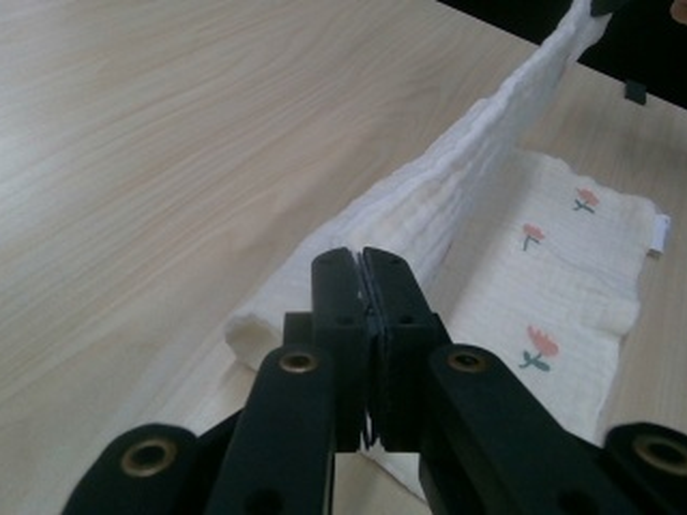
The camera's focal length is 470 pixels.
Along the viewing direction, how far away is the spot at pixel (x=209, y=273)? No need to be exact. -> That's 23 centimetres.
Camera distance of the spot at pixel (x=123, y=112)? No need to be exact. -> 29 centimetres or so.
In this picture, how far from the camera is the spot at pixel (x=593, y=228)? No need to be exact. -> It's roughly 32 centimetres from the lens.
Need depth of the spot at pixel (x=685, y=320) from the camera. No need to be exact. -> About 29 centimetres.
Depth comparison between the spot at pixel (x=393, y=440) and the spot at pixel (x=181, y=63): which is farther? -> It's the spot at pixel (x=181, y=63).
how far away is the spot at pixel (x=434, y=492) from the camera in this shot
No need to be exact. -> Approximately 7 centimetres.
